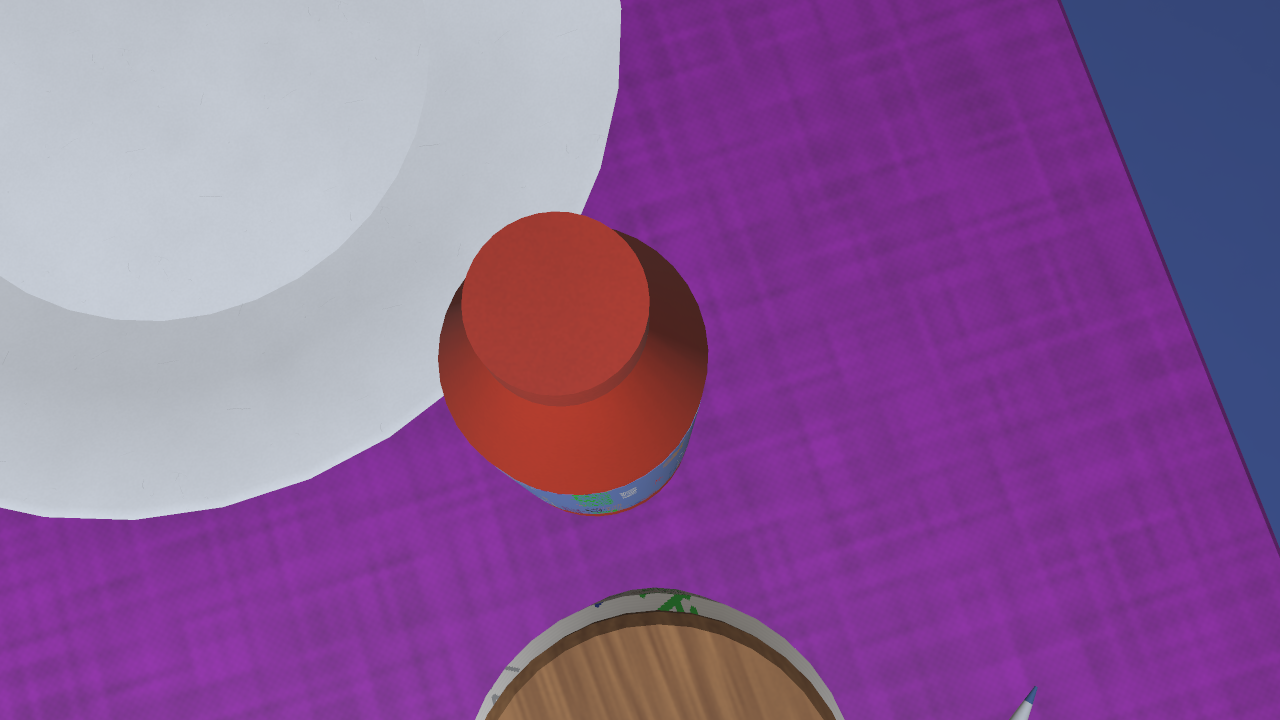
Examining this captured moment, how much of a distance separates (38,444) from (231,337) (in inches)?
2.25

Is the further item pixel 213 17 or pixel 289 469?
pixel 213 17

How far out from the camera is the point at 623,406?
0.225 meters

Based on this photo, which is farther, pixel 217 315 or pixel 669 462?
pixel 217 315

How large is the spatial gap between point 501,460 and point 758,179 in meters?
0.158

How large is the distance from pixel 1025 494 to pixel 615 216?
0.458 feet

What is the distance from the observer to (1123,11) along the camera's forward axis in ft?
4.220

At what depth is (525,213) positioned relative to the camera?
349 mm

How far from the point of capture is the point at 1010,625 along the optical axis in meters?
0.347

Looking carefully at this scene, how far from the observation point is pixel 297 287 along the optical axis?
1.180 ft

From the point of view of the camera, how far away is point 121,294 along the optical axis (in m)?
0.360

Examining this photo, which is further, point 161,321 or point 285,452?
point 161,321

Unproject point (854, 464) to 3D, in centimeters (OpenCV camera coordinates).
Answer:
(6.0, 2.9, 35.5)

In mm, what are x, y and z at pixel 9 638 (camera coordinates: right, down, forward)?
(-173, 76, 348)

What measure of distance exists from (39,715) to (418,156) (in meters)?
0.185

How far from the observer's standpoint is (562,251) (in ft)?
0.668

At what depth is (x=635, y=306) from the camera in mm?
202

